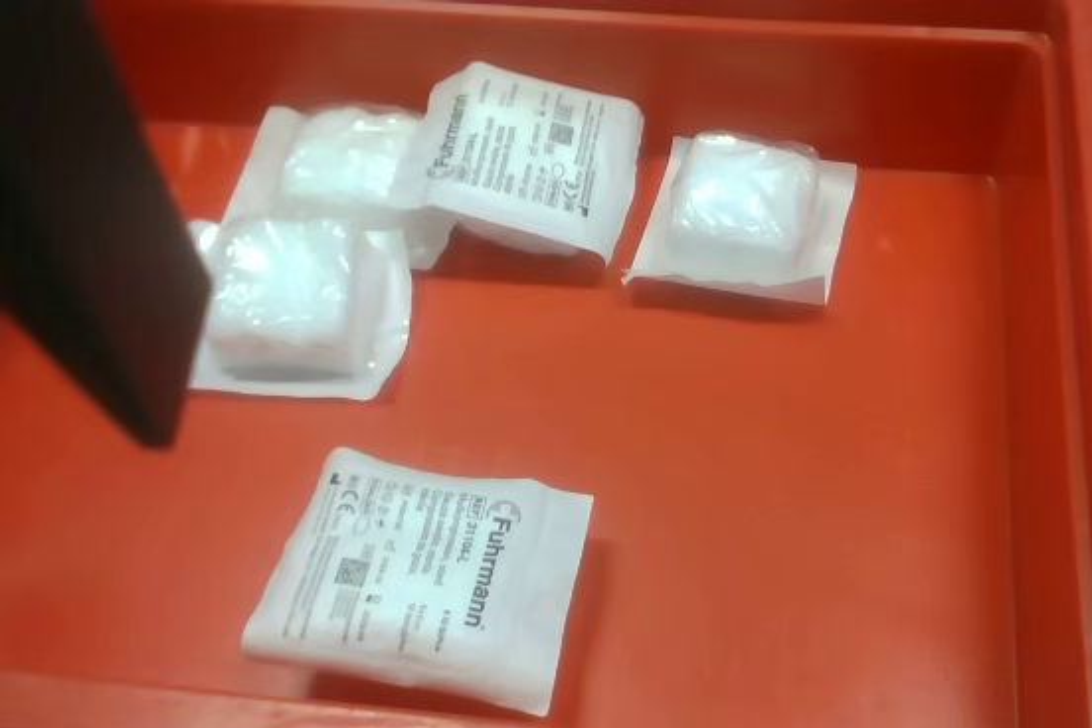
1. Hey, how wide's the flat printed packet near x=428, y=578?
8.4 cm
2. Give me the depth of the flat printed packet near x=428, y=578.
Looks like 34.4 cm.
